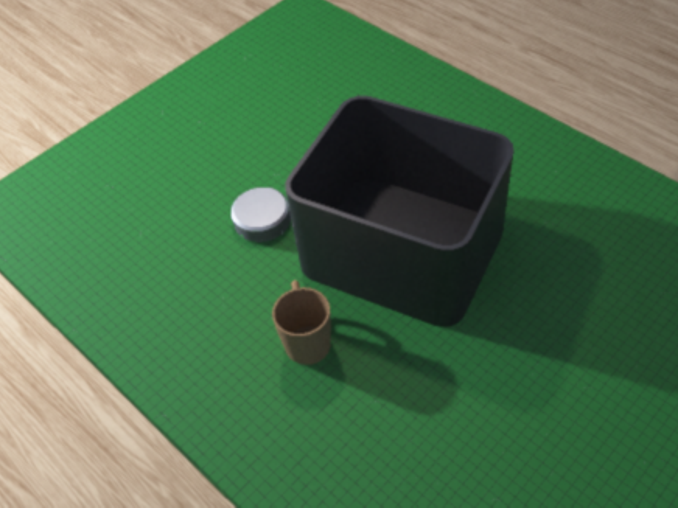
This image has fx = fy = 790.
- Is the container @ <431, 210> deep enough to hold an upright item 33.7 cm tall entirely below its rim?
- No.
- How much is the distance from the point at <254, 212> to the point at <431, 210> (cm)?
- 26.4 cm.
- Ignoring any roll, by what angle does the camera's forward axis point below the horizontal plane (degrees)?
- 52 degrees.
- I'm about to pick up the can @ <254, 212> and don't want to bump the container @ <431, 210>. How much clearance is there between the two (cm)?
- 4.5 cm.
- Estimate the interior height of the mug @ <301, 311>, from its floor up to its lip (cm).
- 7.9 cm.
